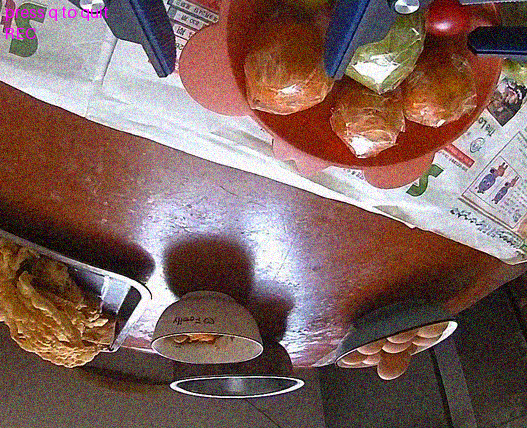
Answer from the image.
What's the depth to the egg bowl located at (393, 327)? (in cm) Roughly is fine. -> 38cm
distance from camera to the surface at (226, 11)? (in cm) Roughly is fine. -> 12cm
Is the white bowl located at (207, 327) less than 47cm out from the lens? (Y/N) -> Y
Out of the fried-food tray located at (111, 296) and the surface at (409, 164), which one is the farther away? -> the fried-food tray located at (111, 296)
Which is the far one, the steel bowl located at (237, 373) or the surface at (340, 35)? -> the steel bowl located at (237, 373)
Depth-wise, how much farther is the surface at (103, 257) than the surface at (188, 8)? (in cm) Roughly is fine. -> 16cm
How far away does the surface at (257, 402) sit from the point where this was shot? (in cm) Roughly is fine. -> 109cm
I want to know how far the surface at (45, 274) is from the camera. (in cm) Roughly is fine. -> 27cm
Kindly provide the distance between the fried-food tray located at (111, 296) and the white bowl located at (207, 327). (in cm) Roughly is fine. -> 14cm
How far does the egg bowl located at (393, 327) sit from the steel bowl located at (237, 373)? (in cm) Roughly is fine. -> 20cm
